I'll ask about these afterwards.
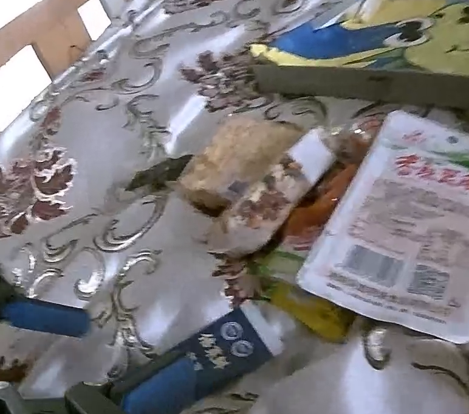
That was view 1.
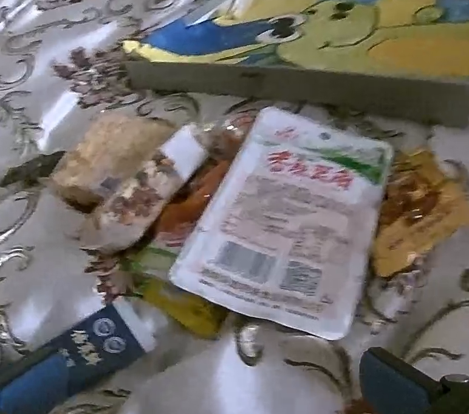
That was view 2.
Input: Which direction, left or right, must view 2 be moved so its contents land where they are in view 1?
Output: right
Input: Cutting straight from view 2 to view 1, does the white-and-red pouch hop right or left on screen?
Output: right
